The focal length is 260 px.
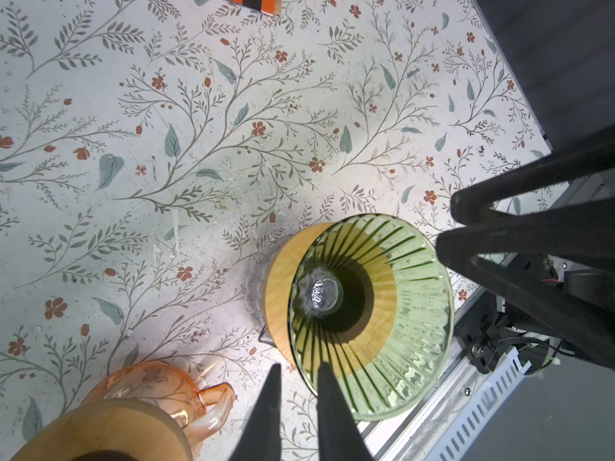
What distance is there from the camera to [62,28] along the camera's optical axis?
0.235 meters

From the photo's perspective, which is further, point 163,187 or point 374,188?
point 374,188

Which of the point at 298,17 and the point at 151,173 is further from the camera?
the point at 298,17

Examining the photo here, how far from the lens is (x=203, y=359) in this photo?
247 mm

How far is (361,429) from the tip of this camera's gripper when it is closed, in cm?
26.1

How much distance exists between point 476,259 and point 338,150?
0.232m

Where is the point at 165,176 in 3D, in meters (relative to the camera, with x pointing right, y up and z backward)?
(-0.141, 0.050, -0.252)

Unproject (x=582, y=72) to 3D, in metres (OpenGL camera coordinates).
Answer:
(0.433, 0.234, -0.424)

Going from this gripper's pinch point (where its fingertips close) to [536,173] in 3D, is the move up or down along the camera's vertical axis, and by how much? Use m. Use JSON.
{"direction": "up", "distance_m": 0.073}

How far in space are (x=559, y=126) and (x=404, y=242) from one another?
21.49 inches

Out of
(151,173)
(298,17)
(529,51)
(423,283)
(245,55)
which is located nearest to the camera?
(423,283)

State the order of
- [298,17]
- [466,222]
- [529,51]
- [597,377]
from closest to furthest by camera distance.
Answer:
[466,222]
[298,17]
[597,377]
[529,51]

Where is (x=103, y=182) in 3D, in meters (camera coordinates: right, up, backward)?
(-0.190, 0.042, -0.234)

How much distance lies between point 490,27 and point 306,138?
0.449 metres

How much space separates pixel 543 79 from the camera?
463 mm

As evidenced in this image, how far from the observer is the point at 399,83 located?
1.165 ft

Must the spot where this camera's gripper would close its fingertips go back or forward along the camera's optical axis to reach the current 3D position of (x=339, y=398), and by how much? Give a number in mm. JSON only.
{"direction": "back", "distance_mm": 18}

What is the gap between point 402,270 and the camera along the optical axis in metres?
0.165

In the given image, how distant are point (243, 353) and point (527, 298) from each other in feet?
0.773

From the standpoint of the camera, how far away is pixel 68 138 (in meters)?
0.229

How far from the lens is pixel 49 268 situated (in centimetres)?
21.6

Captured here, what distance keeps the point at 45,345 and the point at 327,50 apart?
40.4cm

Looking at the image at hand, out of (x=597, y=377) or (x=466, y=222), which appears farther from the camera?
(x=597, y=377)

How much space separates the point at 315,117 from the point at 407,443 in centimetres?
37.5

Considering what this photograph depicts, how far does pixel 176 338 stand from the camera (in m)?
0.242

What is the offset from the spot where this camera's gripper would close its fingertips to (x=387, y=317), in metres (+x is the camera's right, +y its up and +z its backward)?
(0.057, -0.003, -0.079)

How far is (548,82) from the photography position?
46.0cm
